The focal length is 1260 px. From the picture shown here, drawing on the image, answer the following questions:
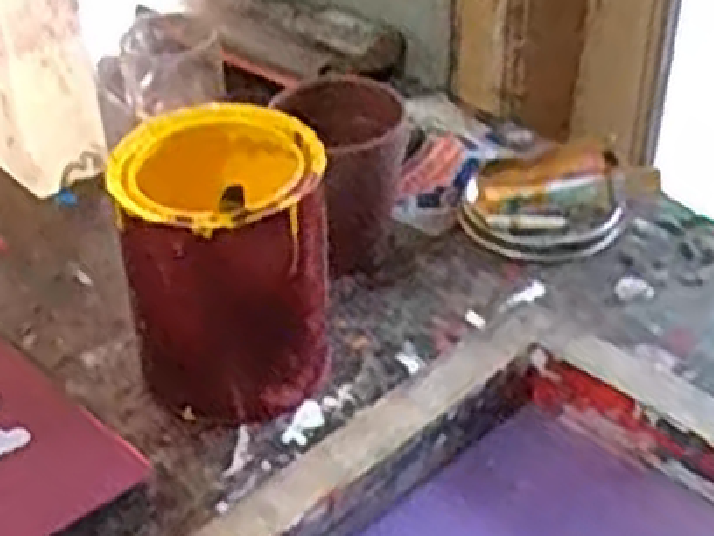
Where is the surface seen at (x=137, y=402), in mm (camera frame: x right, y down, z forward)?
(-124, 76, 701)

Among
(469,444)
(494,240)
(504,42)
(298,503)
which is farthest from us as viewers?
(504,42)

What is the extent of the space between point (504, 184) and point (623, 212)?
2.99 inches

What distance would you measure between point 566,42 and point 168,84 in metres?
0.281

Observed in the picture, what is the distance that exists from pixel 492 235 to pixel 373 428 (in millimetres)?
220

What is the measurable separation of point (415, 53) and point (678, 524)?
1.388ft

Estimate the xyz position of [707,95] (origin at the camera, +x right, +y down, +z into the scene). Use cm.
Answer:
(60.2, -29.4, 228.5)

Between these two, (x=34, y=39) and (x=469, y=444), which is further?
(x=34, y=39)

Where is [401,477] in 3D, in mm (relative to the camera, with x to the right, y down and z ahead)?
(22, 102, 614)

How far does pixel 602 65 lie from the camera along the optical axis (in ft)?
3.030

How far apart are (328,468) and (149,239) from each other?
0.145 metres

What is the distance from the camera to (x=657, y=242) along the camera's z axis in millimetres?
795

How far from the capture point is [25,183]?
85.9cm

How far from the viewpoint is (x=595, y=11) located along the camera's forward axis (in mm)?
913

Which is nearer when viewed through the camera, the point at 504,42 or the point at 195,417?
the point at 195,417

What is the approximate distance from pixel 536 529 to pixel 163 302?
0.733 feet

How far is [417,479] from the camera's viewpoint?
628 mm

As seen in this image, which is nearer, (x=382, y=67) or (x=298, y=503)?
(x=298, y=503)

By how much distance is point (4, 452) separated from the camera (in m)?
0.637

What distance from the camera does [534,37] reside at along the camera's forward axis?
0.892 meters

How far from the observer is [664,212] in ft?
2.659

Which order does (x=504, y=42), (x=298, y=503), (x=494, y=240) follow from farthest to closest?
1. (x=504, y=42)
2. (x=494, y=240)
3. (x=298, y=503)

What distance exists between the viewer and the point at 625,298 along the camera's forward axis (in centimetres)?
75.5
